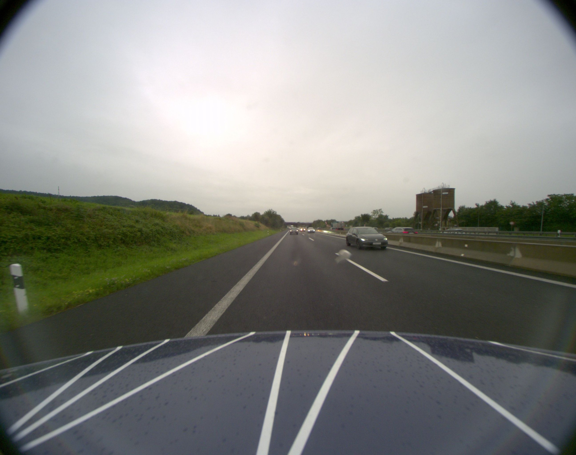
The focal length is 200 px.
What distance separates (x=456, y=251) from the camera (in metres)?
9.22

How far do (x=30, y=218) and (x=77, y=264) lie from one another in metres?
3.58

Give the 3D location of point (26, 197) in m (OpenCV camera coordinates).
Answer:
(-16.26, -1.98, 12.53)

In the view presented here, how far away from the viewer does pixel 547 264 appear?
5.92 metres

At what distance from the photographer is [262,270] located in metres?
7.92

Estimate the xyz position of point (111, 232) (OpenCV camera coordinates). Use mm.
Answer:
(-9128, 164, 10382)

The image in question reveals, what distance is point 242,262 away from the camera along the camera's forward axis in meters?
9.97

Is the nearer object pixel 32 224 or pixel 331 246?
pixel 32 224

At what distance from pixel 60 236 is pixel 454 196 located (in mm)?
91570

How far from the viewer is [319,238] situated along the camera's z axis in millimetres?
26695

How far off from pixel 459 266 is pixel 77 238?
15.8 meters

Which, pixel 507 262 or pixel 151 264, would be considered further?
pixel 151 264

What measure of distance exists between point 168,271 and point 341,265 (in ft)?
22.7

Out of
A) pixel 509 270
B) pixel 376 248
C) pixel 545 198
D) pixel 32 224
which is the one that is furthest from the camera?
pixel 545 198

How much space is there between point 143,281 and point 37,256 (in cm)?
419

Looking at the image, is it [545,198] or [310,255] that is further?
[545,198]

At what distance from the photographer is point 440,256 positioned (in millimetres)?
9959

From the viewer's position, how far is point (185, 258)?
34.9 feet

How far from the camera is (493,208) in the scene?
70.0 meters

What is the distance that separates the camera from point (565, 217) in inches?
1943

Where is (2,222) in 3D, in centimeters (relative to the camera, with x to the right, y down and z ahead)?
(-1019, -24, 719)

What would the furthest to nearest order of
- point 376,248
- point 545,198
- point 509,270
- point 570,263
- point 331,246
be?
1. point 545,198
2. point 331,246
3. point 376,248
4. point 509,270
5. point 570,263

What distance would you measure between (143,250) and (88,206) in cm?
659
